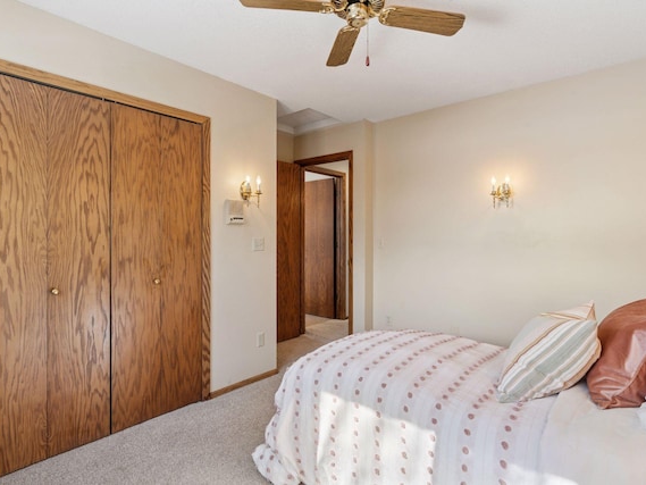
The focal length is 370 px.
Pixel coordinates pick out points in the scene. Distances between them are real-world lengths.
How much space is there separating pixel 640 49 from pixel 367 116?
2.28 metres

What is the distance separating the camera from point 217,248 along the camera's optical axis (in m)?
2.99

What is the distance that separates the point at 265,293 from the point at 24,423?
180cm

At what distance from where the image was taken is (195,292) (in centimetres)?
287

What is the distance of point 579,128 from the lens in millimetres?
2906

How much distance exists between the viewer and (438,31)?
1882 mm

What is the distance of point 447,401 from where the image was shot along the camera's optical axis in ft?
4.80

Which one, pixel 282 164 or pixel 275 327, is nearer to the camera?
pixel 275 327

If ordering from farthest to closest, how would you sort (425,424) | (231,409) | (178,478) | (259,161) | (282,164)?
(282,164)
(259,161)
(231,409)
(178,478)
(425,424)

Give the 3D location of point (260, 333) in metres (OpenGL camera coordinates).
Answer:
(-0.56, -0.82, -3.33)

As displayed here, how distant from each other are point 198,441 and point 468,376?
1.71m

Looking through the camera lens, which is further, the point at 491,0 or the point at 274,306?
the point at 274,306

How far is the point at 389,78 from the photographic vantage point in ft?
9.91

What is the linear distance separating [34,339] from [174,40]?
2.01 metres

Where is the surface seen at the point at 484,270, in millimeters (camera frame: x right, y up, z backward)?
(1522, -267, -3409)

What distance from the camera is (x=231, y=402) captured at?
286 cm

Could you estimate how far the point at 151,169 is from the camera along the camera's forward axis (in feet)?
8.54

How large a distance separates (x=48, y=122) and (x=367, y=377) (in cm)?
228

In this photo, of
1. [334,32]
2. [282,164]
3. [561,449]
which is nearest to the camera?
[561,449]

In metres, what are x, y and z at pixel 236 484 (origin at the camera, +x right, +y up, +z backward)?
(-0.44, -1.25, -1.90)

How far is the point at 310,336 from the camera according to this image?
471 centimetres

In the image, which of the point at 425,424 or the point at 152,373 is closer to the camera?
the point at 425,424

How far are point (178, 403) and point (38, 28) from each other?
8.40 feet
